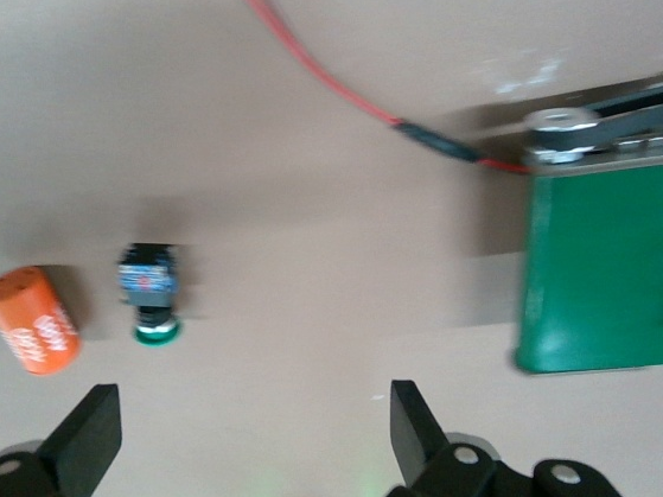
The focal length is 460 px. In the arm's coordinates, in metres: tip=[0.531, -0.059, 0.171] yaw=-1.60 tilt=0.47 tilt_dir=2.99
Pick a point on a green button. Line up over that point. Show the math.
Green button: at (148, 290)
Spot straight below the gripper: (287, 171)
Offset right in the picture ~ -0.102 m
Offset up in the picture ~ -0.084 m
Picture right, in the arm's axes = (cos(yaw), sin(yaw)) = (cos(-1.60), sin(-1.60)) = (-0.029, -1.000)
Picture up, in the arm's axes = (-sin(yaw), cos(yaw)) = (1.000, -0.029)
Move = offset right * picture right + offset up * picture up = -0.102 * (-0.029, -1.000) + (-0.084) * (1.000, -0.029) = (-0.081, 0.104) m
Target = tip + move = (0.531, -0.059) + (-0.081, 0.104) = (0.450, 0.045) m
Distance to move = sqrt((-0.081)**2 + 0.104**2) = 0.132 m
Lined up to begin with (within 0.02 m)? 0.132 >= 0.02, so no
